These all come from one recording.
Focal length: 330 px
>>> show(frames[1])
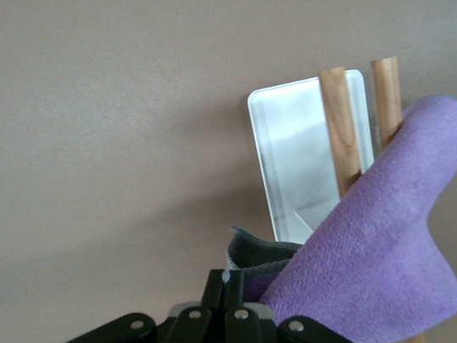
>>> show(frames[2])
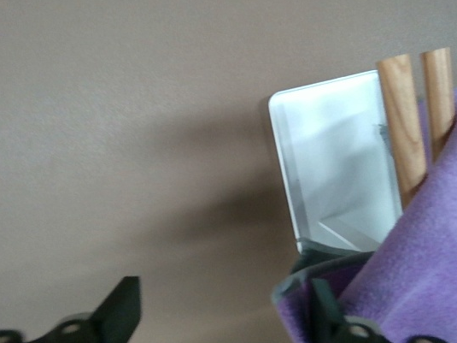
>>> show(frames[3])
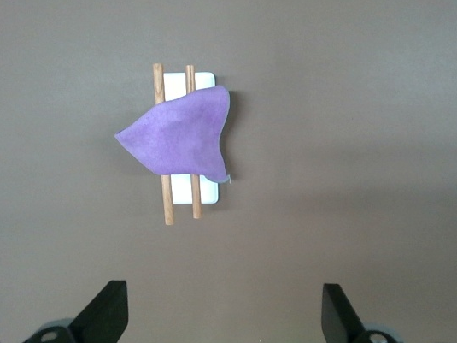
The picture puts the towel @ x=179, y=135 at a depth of 497 mm.
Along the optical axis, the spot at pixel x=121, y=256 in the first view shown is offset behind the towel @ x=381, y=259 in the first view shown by 153 mm.
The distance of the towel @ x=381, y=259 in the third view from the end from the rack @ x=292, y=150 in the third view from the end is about 150 mm.
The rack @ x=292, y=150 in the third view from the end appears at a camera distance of 305 mm.
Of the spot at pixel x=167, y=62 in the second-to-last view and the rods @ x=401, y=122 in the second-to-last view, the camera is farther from the spot at pixel x=167, y=62 in the second-to-last view.
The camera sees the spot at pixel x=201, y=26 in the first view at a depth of 289 mm.
